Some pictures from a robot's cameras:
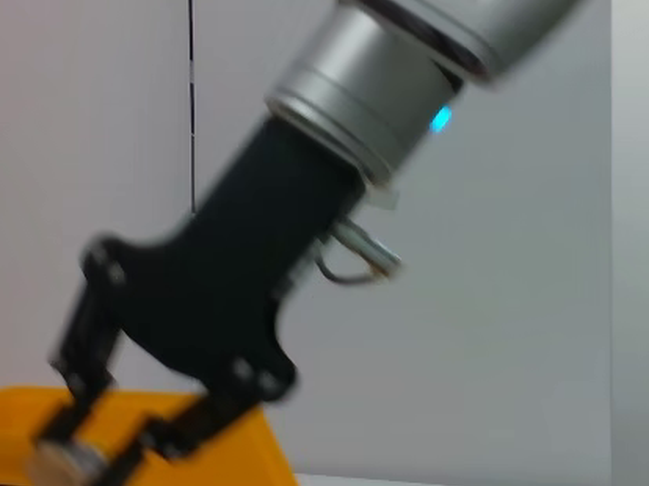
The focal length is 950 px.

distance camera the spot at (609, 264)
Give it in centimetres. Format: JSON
{"value_cm": 81.3}

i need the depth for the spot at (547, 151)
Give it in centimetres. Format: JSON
{"value_cm": 83.0}

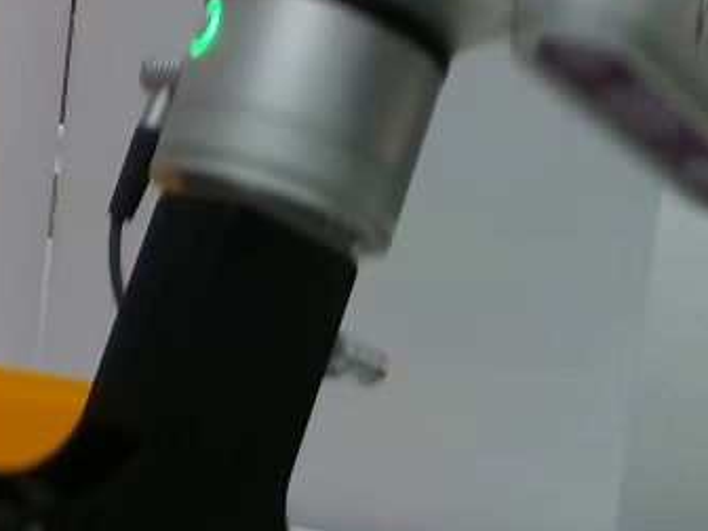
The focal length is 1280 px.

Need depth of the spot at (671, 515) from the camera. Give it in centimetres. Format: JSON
{"value_cm": 243.8}

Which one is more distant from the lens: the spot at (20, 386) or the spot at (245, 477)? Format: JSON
{"value": "spot at (20, 386)"}

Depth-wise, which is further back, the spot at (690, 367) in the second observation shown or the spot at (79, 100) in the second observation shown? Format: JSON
{"value": "spot at (690, 367) in the second observation shown"}

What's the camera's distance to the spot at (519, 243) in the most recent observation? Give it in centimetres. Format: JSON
{"value_cm": 79.8}

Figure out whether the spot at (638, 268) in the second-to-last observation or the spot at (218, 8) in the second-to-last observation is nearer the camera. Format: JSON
{"value": "spot at (218, 8) in the second-to-last observation"}

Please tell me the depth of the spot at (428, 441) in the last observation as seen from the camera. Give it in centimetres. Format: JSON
{"value_cm": 80.4}

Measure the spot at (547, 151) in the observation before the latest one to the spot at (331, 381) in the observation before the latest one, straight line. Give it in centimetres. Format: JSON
{"value_cm": 28.7}

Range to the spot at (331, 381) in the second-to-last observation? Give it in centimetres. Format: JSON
{"value_cm": 88.7}

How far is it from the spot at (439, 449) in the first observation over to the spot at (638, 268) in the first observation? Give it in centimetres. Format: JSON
{"value_cm": 170.5}

